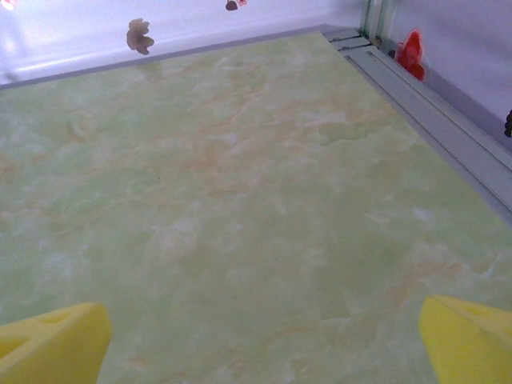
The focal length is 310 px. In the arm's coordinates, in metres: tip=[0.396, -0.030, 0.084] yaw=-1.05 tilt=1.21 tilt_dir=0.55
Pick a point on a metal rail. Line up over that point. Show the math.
Metal rail: pixel (432, 112)
Going straight down, the gripper lands at: (277, 379)
Gap right in the image ≈ 0.161 m
Gap up in the image ≈ 0.227 m
Image right, in the arm's axes = (cos(yaw), sin(yaw)) = (cos(-1.05), sin(-1.05)) = (0.498, -0.867)
Image up, in the arm's axes = (-sin(yaw), cos(yaw)) = (0.867, 0.498)
Move = gap right · image right + gap up · image up = 0.161 · (0.498, -0.867) + 0.227 · (0.867, 0.498) = (0.277, -0.027) m
New position = tip + move = (0.396, -0.030) + (0.277, -0.027) = (0.673, -0.057) m
Length of the move = √(0.277² + (-0.027)²) = 0.278 m
Already lined up (within 0.02 m)? 0.278 ≥ 0.02, so no
